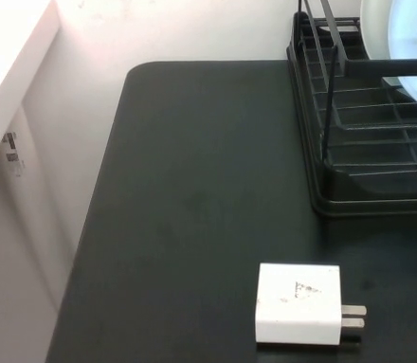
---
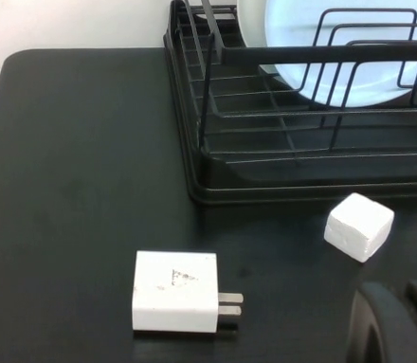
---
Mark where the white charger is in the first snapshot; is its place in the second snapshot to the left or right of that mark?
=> left
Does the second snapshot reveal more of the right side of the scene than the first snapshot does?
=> yes
